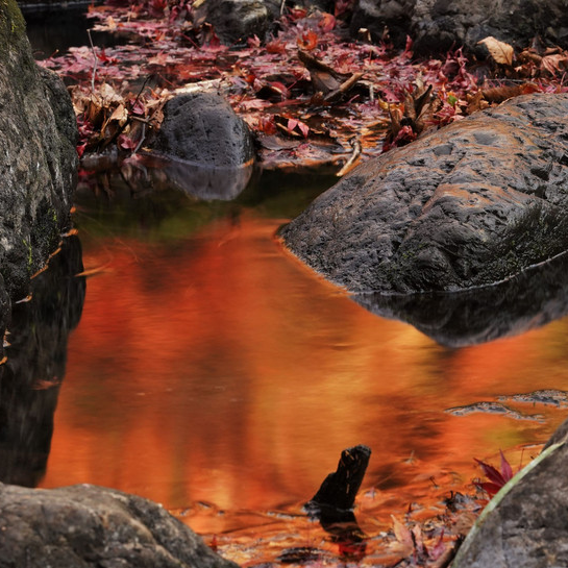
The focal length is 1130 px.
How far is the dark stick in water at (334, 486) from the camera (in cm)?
422.7
